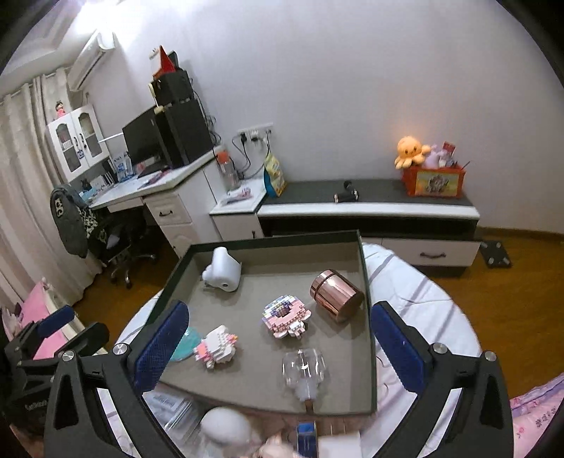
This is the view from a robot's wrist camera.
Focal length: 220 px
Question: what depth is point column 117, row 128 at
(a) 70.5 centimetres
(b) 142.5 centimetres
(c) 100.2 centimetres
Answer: b

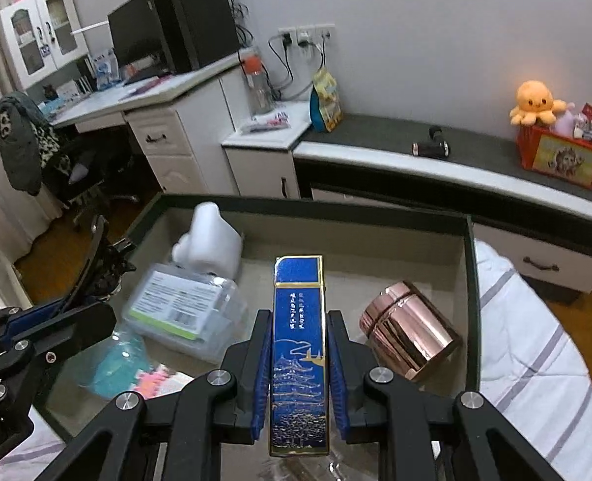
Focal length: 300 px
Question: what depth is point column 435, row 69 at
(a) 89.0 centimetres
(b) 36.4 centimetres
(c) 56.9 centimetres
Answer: a

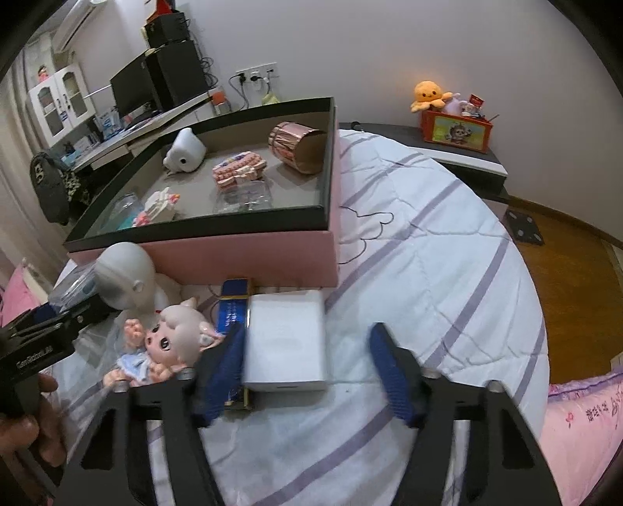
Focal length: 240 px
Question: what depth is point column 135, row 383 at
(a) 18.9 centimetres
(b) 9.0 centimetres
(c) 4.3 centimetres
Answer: b

